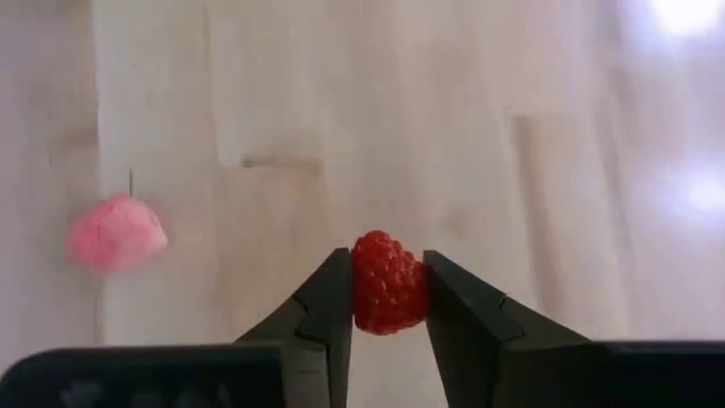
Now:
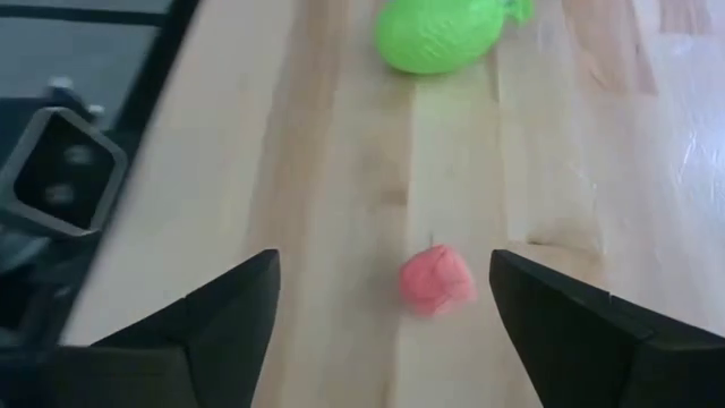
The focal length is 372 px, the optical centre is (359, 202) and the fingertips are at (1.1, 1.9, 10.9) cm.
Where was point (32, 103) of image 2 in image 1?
out of view
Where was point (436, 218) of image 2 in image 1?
[135, 152]
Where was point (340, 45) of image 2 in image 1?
out of view
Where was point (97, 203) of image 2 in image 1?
out of view
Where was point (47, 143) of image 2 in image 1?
out of view
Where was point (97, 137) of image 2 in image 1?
out of view
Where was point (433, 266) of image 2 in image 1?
[100, 223]
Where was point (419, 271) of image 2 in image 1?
[86, 231]
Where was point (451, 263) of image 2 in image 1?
[121, 216]
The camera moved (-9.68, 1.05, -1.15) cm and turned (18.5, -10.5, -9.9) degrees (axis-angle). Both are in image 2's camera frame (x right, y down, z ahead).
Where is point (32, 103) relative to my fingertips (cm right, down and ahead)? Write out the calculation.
Same point in image 1: out of view, so can't triangulate
Depth by eye ≈ 14.1 cm
Right of the camera ≈ -12.6 cm
Down from the camera ≈ -3.8 cm
From the fingertips = (right, down, depth) - fingertips = (-12.6, -3.8, 14.1) - (1.1, 1.9, 10.9) = (-13.7, -5.7, 3.2) cm
Would the fingertips close on that exact spot? no
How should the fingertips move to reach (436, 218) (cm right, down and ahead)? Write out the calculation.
Same point in image 1: (135, 152)
Lens distortion: small
Without the rotation = (135, 152) rotated by (-18.5, 10.5, 9.9) degrees = (221, 243)
Disparity in x = 221 - 436 = -215 px
Pixels from centre = 221 - 359 = -138 px
Depth = (focal length * move right - pixels from centre * move ahead) / disparity = (372 * (-9.68) - (-138) * (-1.15)) / (-215) = (-3600.96 - 158.7) / (-215) = -3759.66 / (-215) = 17.5 cm
Right of the camera = (x - centre x) * depth / focal length = (436 - 359) * 17.5 / 372 = 3.6 cm
Down from the camera = (y - centre y) * depth / focal length = (218 - 202) * 17.5 / 372 = 0.8 cm
From the fingertips = (right, down, depth) - fingertips = (3.6, 0.8, 17.5) - (1.1, 1.9, 10.9) = (2.5, -1.1, 6.6) cm
Would the fingertips close on that exact spot? no
